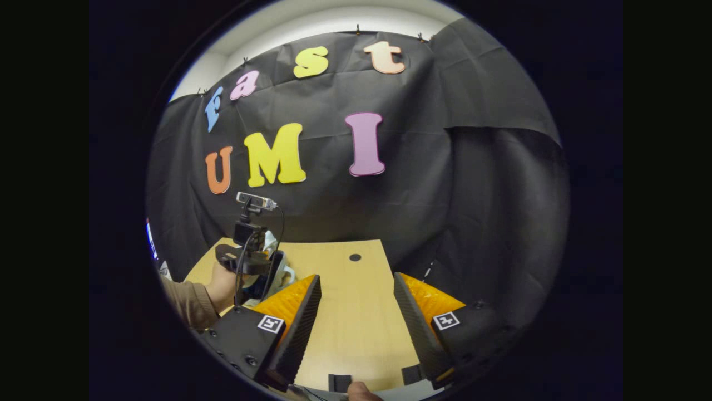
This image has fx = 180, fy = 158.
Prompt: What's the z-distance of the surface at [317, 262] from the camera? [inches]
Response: About 33.7 inches from the camera.

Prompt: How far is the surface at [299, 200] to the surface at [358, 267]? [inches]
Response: They're about 18.9 inches apart.

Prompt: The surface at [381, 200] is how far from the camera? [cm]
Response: 92.8 centimetres or so.

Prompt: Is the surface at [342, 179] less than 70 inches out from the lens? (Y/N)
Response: Y

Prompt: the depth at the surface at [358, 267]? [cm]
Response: 81.3 centimetres from the camera.

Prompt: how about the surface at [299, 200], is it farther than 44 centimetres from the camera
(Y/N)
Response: Y

